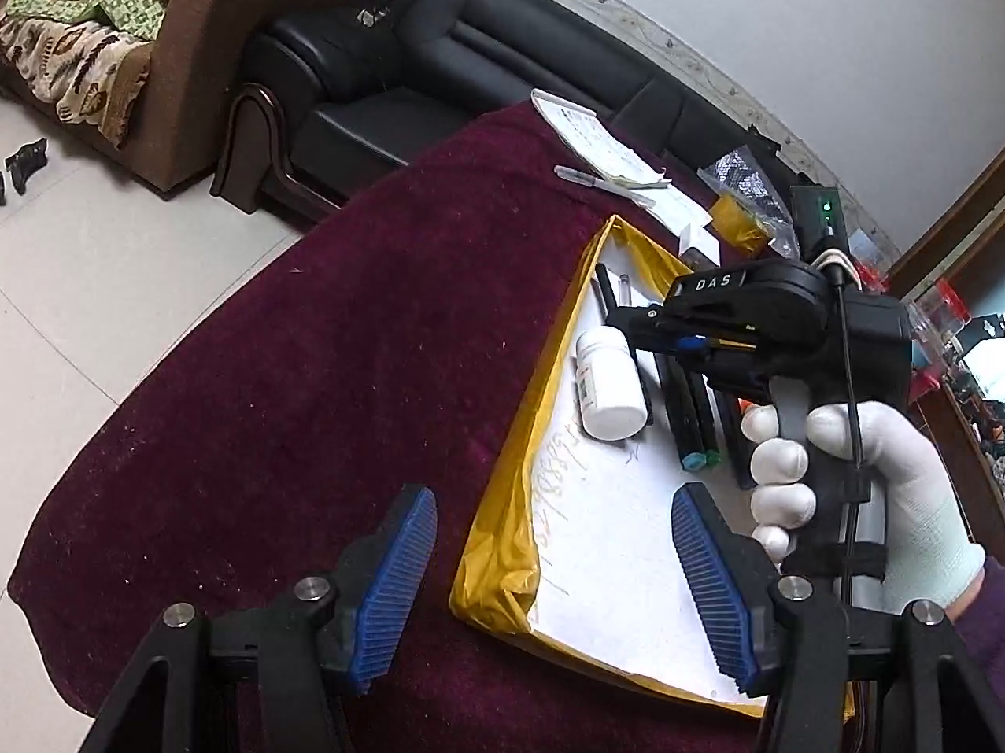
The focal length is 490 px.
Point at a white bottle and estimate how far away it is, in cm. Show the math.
Position in the image: (611, 377)
Edges: (594, 329), (620, 440)
Apparent span = sqrt((620 - 594)**2 + (440 - 329)**2) = 114 px
Physical span ~ 6.2 cm
Depth = focal length * physical span / apparent span = 490 * 6.2 / 114 = 26.6 cm
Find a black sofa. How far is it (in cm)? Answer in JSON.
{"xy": [452, 57], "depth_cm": 124.4}
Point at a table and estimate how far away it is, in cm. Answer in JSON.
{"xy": [302, 403], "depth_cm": 16.5}
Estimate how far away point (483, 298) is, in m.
0.267
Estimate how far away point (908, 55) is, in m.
1.199
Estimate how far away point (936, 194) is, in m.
1.514
